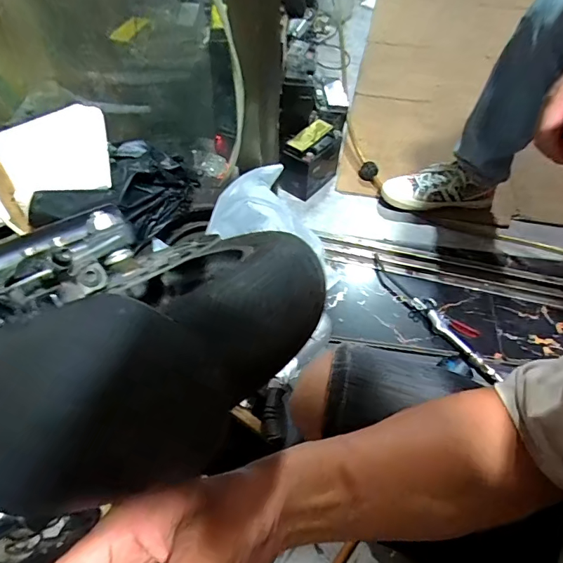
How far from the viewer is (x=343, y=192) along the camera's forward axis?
1.062 meters

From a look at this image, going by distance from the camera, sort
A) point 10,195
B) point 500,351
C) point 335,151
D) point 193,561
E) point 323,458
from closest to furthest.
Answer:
point 193,561, point 323,458, point 10,195, point 500,351, point 335,151

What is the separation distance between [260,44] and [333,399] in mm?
533

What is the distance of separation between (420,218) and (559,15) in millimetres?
448

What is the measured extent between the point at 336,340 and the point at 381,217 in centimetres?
34.6

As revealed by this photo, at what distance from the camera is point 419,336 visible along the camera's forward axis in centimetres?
82.6

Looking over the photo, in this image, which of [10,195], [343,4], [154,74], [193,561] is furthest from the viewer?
[343,4]

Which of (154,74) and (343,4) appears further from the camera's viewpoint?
(343,4)

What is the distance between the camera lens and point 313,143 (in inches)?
39.20

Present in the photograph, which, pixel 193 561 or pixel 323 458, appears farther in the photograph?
pixel 323 458

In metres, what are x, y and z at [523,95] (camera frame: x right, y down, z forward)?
(0.455, -0.351, 0.807)

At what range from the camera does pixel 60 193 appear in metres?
0.672

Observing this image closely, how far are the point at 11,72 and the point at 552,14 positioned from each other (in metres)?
1.237

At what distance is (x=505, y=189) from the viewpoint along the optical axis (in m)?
0.984

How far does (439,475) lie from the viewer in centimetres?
30.9

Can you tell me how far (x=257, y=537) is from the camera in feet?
0.776

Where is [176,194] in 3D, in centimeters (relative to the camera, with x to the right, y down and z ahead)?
(-17.7, -14.7, 72.4)

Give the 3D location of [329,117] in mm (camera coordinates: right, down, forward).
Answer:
(131, -448, 1173)

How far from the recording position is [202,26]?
1145mm

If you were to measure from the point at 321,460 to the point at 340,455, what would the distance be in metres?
0.015

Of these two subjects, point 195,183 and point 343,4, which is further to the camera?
point 343,4

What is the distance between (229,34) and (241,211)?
26.7 cm

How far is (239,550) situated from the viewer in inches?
8.89
